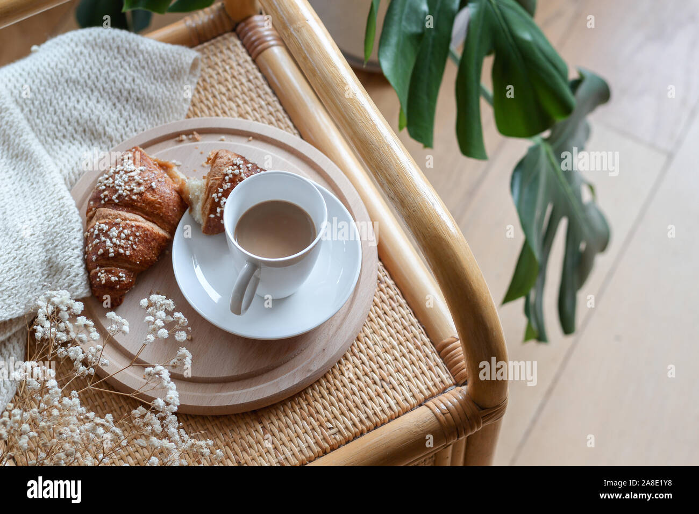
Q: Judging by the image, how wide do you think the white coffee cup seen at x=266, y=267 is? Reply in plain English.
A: Approximately 7.3 cm.
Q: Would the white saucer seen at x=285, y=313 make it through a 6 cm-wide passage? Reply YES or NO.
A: NO.
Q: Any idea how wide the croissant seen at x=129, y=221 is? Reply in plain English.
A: Looks like 7.0 cm.
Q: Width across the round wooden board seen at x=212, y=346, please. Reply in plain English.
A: About 23.0 cm, judging by the image.
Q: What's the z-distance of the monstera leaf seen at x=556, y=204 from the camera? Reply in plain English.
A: Maybe 94.9 cm.
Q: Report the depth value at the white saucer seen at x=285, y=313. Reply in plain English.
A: About 70.0 cm from the camera.
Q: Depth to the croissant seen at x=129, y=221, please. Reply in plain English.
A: It's 70.9 cm away.
